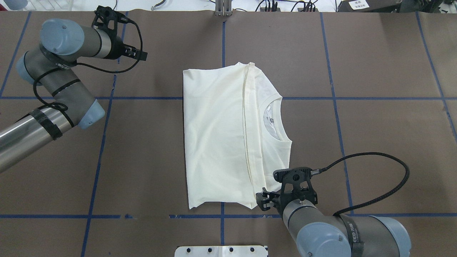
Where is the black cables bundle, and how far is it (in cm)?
(308, 6), 112.4 cm
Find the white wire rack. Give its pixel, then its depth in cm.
(32, 5), 115.8 cm
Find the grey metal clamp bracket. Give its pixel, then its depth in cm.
(223, 8), 99.1 cm
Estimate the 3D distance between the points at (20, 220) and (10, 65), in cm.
57.9
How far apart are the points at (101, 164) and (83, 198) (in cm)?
11.2
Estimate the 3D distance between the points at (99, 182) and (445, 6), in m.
1.679
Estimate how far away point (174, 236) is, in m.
0.734
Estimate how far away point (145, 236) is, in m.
0.735
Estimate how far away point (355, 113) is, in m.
0.887
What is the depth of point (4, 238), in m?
0.728
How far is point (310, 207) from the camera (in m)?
0.495
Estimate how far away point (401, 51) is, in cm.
98.0
